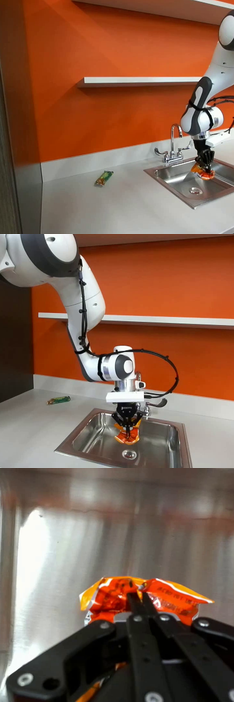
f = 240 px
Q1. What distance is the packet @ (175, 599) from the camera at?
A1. Approximately 6.7 inches

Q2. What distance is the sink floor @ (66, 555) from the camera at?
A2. Approximately 12.0 inches

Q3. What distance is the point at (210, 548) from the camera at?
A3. Approximately 11.7 inches

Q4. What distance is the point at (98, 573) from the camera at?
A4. Approximately 12.1 inches

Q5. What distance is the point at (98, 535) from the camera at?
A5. Approximately 11.8 inches

